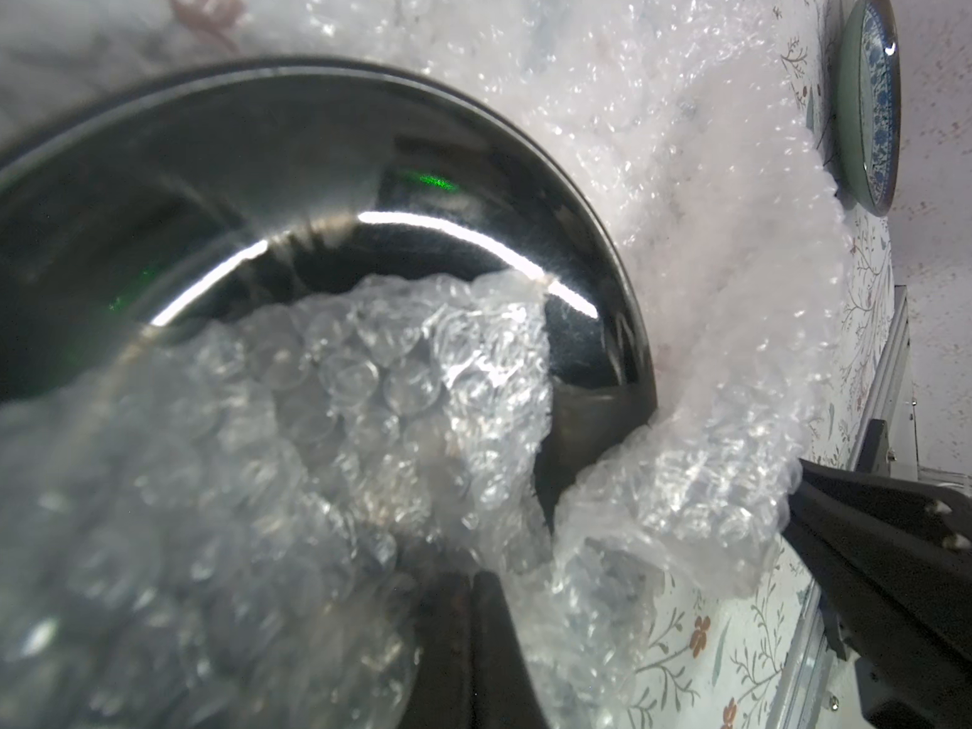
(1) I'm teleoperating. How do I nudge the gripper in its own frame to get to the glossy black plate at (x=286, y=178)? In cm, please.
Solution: Left 3.7 cm, then up 8.0 cm, then forward 2.0 cm
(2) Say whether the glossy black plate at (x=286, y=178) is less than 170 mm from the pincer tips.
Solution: Yes
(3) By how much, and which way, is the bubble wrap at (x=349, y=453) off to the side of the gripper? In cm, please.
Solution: Left 2.6 cm
